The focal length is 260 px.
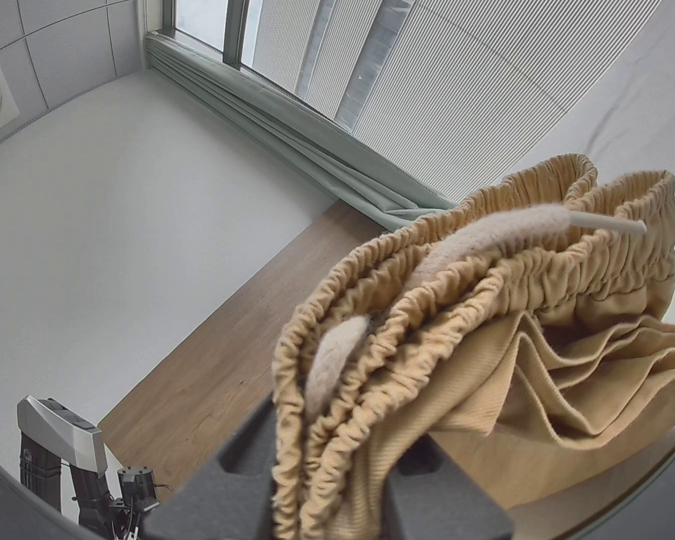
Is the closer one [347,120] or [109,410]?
[109,410]

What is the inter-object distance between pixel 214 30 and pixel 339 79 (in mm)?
1104

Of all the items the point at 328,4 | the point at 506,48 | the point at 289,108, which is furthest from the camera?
the point at 289,108

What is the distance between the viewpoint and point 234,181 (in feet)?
4.01

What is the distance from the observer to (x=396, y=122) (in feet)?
3.25

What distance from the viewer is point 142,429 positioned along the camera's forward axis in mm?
657

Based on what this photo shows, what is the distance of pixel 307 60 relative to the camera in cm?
102.0

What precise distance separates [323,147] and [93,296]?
1.20m

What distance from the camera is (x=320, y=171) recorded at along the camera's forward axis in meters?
1.22

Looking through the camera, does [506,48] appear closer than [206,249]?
Yes

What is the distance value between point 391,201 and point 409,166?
18.0 cm

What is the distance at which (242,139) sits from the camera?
1.36 m

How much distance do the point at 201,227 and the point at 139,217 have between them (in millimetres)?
312

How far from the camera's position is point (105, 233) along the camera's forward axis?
897mm

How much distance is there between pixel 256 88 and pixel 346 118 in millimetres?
519

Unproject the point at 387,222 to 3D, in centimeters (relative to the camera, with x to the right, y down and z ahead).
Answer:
(22.4, -21.2, 114.1)

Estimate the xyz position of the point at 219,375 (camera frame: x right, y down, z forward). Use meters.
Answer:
(-0.400, 0.371, 0.819)

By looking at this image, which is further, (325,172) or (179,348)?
(325,172)

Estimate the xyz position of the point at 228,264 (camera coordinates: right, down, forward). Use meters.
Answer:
(-0.453, -0.019, 1.031)

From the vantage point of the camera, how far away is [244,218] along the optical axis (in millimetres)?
1150

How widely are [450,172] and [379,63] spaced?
545 millimetres

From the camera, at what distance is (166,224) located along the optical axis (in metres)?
1.02

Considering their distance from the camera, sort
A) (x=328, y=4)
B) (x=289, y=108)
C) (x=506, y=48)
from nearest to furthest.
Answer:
(x=506, y=48) < (x=328, y=4) < (x=289, y=108)
